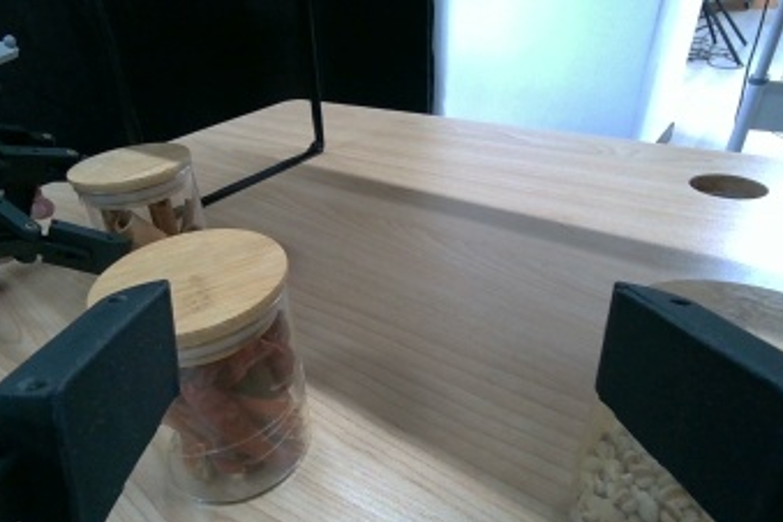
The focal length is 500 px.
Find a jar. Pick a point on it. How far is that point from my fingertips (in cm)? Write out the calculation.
Where the fingertips would meet: at (382, 305), depth: about 11.2 cm
Jar: at (236, 414), depth: about 17.2 cm
Forward = object depth - fingertip depth = 17.2 - 11.2 = 6.0 cm
Right of the fingertips: about -4.5 cm
Down from the fingertips: about 4.1 cm
Distance = sqrt(forward^2 + right^2 + down^2) = sqrt(6.0^2 + (-4.5)^2 + 4.1^2) = 8.5 cm
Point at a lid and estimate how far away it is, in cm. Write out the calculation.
Pixel: (130, 167)
Edges: (71, 183), (188, 154)
Size in the image = sqrt((188 - 71)^2 + (183 - 154)^2) = 121 px
True size: about 6.1 cm
Distance from the camera = focal length * true size / size in the image = 500 * 6.1 / 121 = 25.2 cm
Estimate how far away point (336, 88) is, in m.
1.796
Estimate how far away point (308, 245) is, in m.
0.359
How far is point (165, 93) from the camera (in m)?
1.338
